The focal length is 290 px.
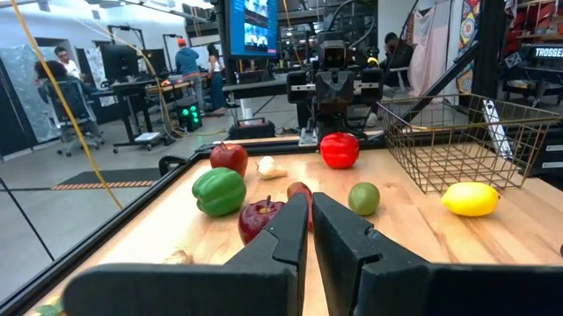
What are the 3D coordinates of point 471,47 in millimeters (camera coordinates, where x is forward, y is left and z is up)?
(723, -483, 290)

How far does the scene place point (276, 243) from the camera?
0.067m

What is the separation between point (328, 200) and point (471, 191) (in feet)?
1.321

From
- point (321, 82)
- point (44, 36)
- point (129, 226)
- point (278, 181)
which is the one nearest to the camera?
point (129, 226)

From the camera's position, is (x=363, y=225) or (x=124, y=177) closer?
(x=363, y=225)

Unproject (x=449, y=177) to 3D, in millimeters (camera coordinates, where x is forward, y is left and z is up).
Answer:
(549, -320, -33)

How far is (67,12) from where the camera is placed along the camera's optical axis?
4.563 m

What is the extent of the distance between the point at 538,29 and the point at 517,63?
58.6 cm

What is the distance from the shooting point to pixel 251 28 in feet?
5.500

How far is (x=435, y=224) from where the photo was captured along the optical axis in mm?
398

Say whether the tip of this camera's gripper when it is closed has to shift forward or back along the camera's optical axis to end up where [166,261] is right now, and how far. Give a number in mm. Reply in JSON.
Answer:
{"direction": "forward", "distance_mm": 222}

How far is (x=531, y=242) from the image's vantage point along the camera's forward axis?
0.344 meters

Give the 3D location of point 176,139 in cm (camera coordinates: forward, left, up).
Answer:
(421.9, 159.1, 32.2)

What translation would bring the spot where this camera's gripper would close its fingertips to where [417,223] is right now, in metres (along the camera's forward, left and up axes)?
(0.295, -0.181, -0.071)

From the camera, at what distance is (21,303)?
0.329m

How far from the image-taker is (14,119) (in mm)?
4251

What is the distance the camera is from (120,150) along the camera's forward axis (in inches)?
160.50

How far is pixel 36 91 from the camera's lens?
4.426 meters

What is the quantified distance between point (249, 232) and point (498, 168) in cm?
52.1

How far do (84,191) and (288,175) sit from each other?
9.719ft

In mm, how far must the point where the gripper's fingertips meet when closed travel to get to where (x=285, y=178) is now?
525

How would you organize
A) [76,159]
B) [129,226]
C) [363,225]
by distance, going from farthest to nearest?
[76,159] → [129,226] → [363,225]

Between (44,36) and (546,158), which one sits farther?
(44,36)

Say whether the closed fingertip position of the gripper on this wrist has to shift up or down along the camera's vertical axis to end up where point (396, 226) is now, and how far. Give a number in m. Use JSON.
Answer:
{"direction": "down", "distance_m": 0.075}

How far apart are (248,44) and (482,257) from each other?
1.587m

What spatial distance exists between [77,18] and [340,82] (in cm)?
580.5

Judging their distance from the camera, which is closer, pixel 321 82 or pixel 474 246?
pixel 474 246
